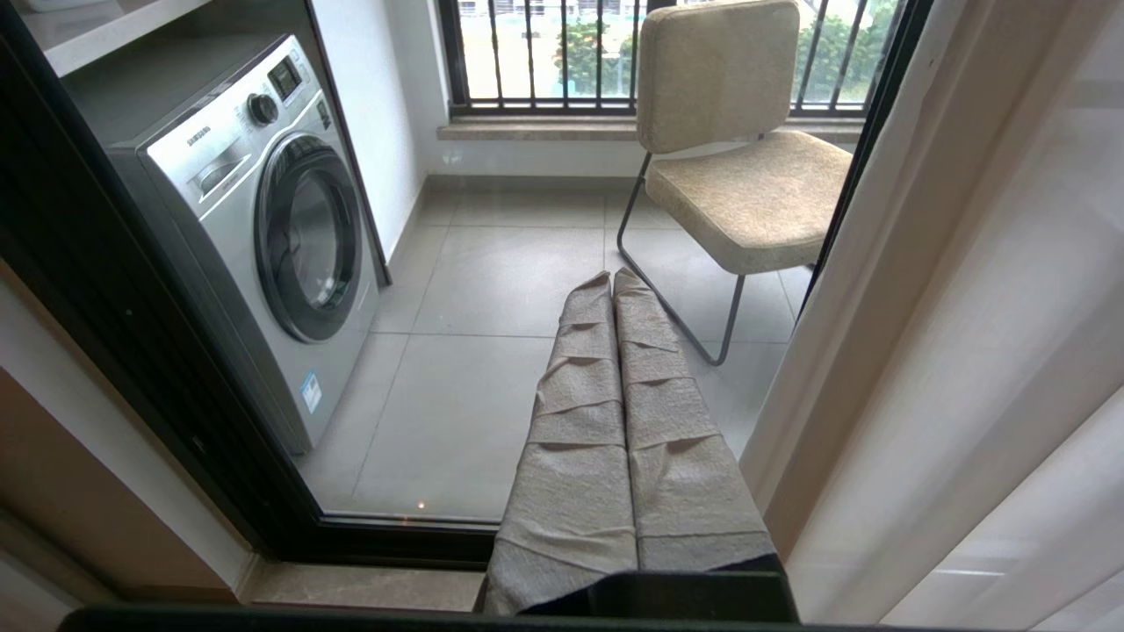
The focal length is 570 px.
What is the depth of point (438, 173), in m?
2.176
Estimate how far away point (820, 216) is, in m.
1.409
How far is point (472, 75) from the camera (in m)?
2.052
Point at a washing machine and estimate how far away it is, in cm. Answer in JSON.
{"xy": [205, 108], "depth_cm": 97.5}
